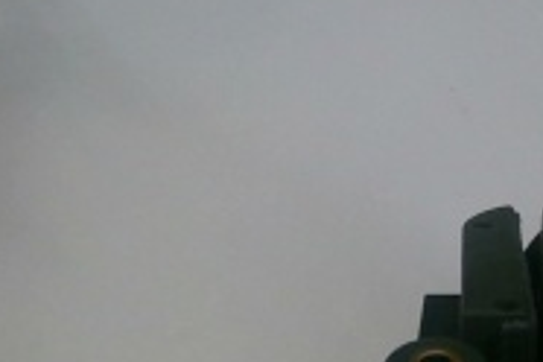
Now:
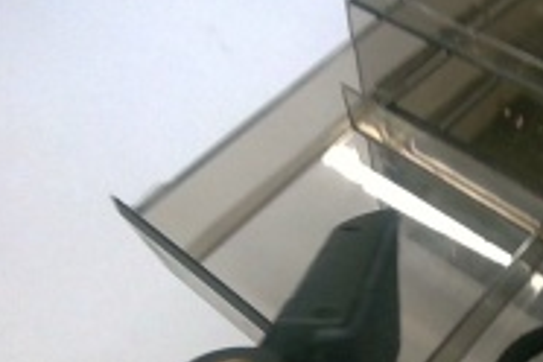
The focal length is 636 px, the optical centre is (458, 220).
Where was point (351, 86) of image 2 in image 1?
out of view
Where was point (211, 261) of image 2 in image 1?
out of view
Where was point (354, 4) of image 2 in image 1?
out of view
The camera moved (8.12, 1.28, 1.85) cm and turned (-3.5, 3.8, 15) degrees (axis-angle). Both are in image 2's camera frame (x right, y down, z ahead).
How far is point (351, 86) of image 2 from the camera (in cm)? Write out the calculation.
Same point in image 1: out of view, so can't triangulate
Depth ≈ 18.2 cm
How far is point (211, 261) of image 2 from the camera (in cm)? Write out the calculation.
Same point in image 1: out of view, so can't triangulate
Depth ≈ 16.0 cm
